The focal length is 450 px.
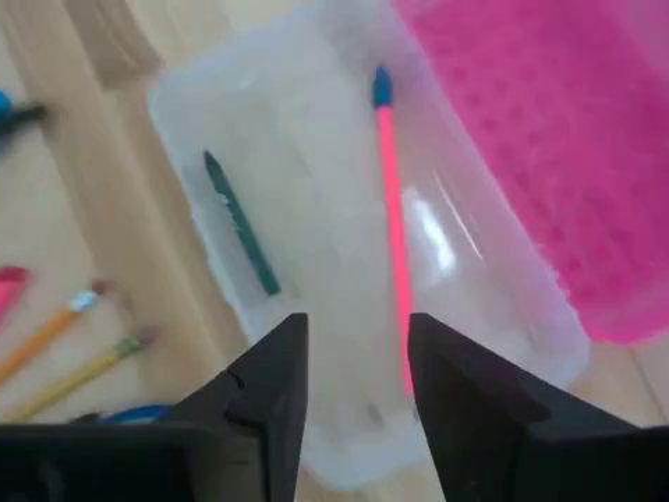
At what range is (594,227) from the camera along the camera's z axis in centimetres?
24.0

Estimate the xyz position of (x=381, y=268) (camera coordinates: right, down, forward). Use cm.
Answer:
(2.4, 0.9, 24.0)

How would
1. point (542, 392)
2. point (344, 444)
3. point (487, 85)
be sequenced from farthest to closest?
1. point (487, 85)
2. point (344, 444)
3. point (542, 392)

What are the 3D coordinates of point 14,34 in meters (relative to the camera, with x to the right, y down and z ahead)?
(-0.202, -0.137, 0.274)

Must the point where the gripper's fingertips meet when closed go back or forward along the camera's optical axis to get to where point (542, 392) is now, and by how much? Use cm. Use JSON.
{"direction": "back", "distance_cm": 4.1}

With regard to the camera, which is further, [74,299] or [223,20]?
[223,20]

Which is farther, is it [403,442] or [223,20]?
[223,20]

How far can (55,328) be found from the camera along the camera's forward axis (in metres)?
0.24

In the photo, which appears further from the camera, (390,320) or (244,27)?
(244,27)

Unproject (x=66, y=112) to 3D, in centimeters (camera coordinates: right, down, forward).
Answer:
(-16.2, -8.4, 26.4)

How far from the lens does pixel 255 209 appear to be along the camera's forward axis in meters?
0.25

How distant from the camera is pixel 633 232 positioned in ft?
0.78

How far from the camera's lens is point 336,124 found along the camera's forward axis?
0.25 m

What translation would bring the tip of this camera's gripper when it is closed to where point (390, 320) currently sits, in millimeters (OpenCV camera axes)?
(23, 16, 125)

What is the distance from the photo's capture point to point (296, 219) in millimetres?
246

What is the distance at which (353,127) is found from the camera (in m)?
0.25

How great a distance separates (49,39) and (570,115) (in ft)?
1.03

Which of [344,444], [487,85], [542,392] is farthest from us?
[487,85]

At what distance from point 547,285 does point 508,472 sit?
15.9 cm

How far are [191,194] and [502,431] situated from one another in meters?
0.22

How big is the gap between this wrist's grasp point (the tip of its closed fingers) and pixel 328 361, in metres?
0.13

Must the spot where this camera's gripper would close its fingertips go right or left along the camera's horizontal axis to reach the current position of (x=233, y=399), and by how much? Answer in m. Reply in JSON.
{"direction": "left", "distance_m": 0.020}

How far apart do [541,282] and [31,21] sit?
33.3cm

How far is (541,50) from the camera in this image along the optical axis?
25.6 cm

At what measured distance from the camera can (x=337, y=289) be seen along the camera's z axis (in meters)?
0.24

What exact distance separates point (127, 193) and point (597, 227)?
0.26 metres

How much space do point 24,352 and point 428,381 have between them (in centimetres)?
24.0
